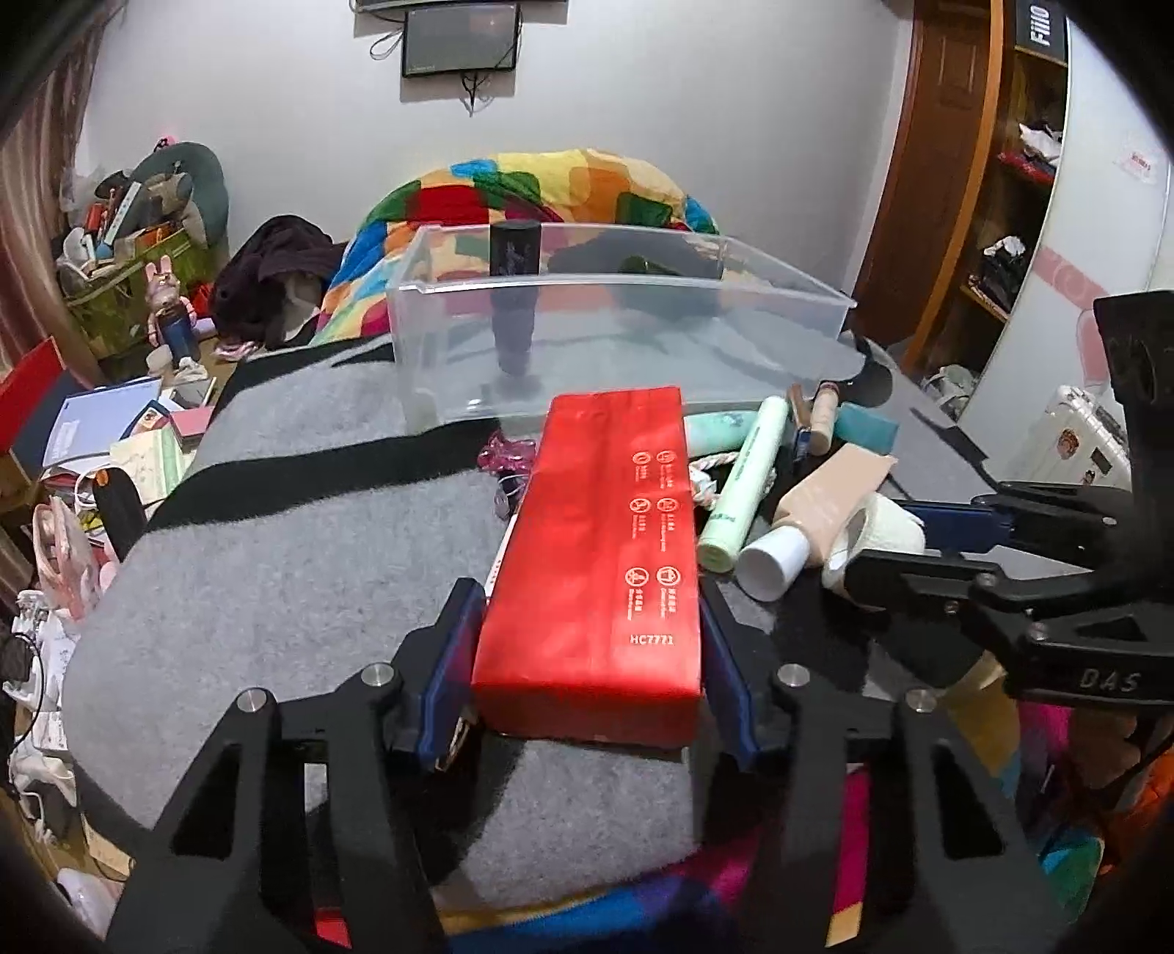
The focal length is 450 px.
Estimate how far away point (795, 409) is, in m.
0.202
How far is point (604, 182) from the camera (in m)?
0.813
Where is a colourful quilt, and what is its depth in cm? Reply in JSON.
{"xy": [577, 183], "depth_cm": 80.3}
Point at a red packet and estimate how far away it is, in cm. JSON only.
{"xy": [588, 647], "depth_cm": 9.9}
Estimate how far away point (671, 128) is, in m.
1.416
